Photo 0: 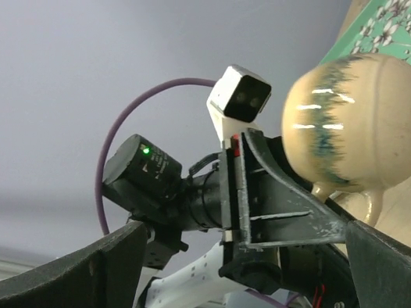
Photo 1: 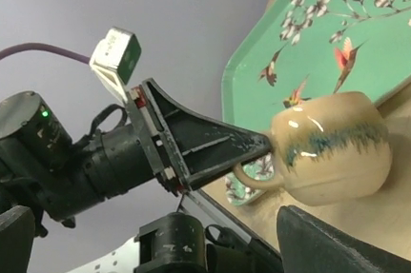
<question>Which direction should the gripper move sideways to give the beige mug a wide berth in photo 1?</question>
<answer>left</answer>
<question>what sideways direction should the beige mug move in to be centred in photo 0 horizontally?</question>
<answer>left</answer>
